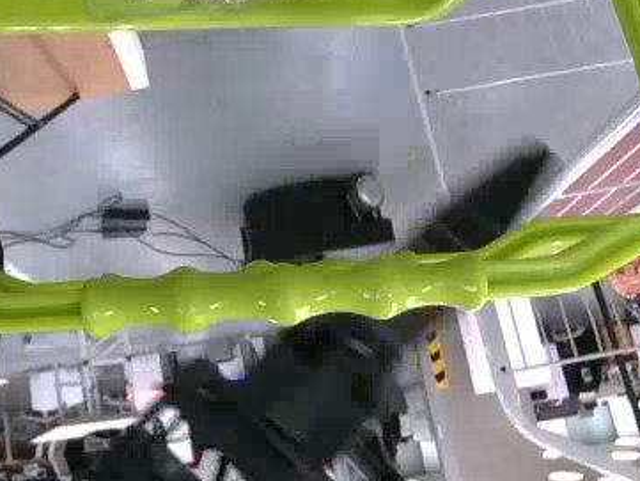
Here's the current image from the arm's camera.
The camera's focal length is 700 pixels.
<question>Give me the range from the camera to the spot at 139,302.
A: 4 centimetres
B: 16 centimetres
C: 2 centimetres
D: 8 centimetres</question>
<answer>B</answer>
<question>Seen from the camera, which is farther off, the spot at 351,355 or the spot at 341,293?
A: the spot at 351,355
B: the spot at 341,293</question>
<answer>A</answer>
<question>Find the depth of the basket handle near 282,291.
A: 31 centimetres
B: 17 centimetres</question>
<answer>B</answer>
